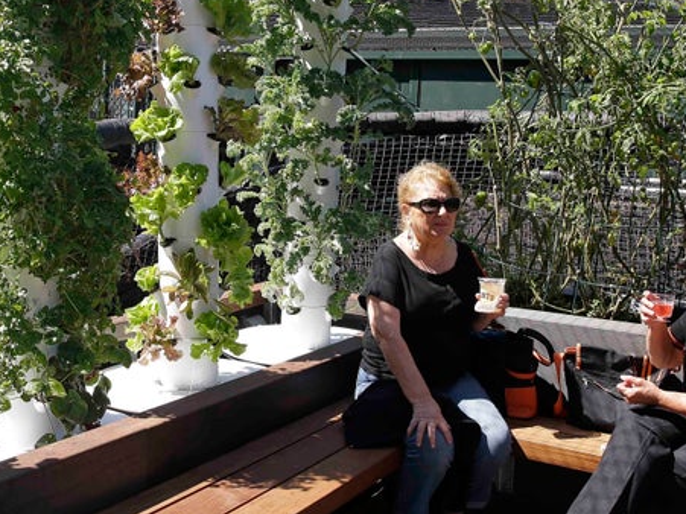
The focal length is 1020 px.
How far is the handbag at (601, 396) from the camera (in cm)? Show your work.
Opposite edges: (557, 370), (654, 370)
Physical size ≈ 30.6 cm
Size in pixels = 654 − 557 = 97 px
Depth = focal length × physical size / size in pixels = 1020 × 30.6 / 97 = 321.8 cm
